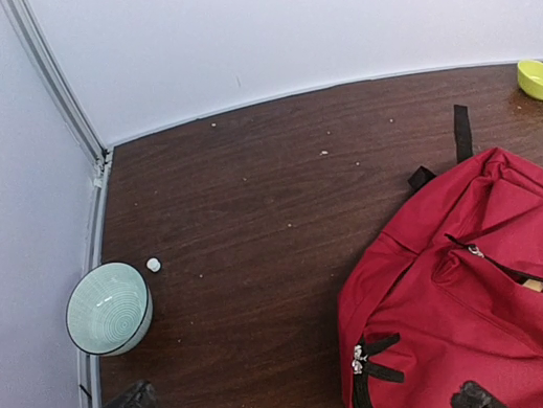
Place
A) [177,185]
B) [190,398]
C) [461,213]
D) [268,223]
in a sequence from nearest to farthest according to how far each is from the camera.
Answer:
1. [190,398]
2. [461,213]
3. [268,223]
4. [177,185]

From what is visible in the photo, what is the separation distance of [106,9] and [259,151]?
0.353m

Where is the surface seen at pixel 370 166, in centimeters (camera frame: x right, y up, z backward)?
(14.4, 5.5, -49.8)

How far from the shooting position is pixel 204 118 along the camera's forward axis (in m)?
0.639

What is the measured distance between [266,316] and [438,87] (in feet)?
1.767

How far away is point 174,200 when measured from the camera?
1.692 feet

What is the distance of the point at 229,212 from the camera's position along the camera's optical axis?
48.3cm

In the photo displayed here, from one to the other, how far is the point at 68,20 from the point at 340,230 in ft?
1.787

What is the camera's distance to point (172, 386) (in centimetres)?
34.1

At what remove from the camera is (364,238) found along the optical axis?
0.424 m

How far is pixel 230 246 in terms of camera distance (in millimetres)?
447

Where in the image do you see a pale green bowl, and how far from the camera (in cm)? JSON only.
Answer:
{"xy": [110, 308], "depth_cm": 38.4}

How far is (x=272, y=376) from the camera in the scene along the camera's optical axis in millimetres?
335

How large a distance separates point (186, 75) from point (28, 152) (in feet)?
0.993

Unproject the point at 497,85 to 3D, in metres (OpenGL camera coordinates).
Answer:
(0.463, 0.256, -0.601)

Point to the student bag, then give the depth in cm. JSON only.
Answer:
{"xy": [502, 267], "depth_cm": 29.2}

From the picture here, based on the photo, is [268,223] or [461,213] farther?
[268,223]

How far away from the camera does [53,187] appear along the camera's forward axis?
0.485m

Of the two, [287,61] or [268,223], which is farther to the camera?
[287,61]
